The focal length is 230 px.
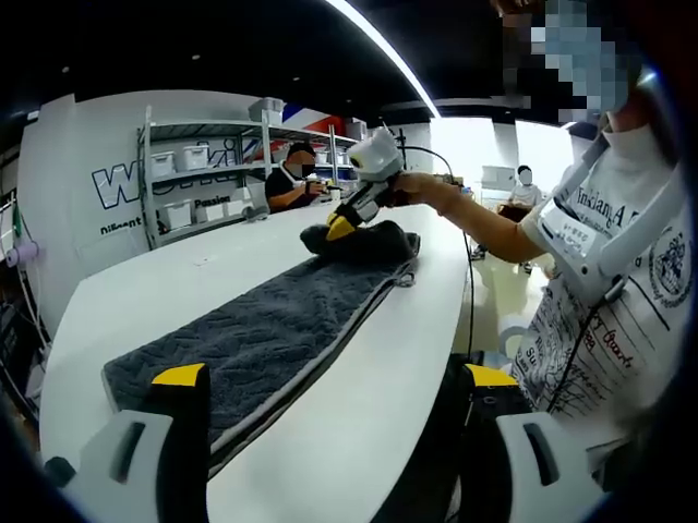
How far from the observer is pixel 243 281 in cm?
39.6

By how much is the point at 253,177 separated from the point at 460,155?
485.6cm

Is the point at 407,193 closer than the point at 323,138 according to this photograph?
Yes

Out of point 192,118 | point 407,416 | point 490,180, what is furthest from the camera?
point 490,180

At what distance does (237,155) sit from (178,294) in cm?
325.1

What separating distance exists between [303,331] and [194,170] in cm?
228.7

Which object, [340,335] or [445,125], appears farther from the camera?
[445,125]

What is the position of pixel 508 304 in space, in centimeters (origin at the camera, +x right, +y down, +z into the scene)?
(146.9, 36.2, 163.8)

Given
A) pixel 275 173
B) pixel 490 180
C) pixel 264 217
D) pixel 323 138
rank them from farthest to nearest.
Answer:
1. pixel 490 180
2. pixel 323 138
3. pixel 275 173
4. pixel 264 217

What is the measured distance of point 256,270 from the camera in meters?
0.45

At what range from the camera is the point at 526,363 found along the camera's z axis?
0.776ft

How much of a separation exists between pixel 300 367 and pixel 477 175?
6071mm

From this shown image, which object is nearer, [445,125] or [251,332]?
[251,332]

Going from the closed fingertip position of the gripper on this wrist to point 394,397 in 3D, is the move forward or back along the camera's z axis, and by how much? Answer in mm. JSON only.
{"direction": "forward", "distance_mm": 31}

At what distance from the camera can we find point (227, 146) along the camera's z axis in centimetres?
269.0

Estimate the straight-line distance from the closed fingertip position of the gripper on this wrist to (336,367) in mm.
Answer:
81

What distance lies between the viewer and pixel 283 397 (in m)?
0.15

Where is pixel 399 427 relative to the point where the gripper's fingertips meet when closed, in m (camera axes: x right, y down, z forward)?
(0.042, 0.064, 0.003)

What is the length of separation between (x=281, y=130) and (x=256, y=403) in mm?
3425

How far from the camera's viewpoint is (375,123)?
536.5cm

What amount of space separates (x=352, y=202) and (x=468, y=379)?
1.136 feet

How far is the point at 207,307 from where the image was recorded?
1.005 ft

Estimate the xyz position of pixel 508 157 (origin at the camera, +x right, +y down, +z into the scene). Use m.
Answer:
(3.991, -2.566, 4.045)

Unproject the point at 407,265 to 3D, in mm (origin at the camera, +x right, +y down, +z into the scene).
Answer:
(115, 3, 404)

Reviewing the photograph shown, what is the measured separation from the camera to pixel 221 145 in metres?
2.61

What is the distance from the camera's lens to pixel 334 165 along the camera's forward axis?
392.8cm

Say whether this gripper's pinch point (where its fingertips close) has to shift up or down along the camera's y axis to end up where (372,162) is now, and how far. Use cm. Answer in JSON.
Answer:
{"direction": "up", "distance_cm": 20.6}
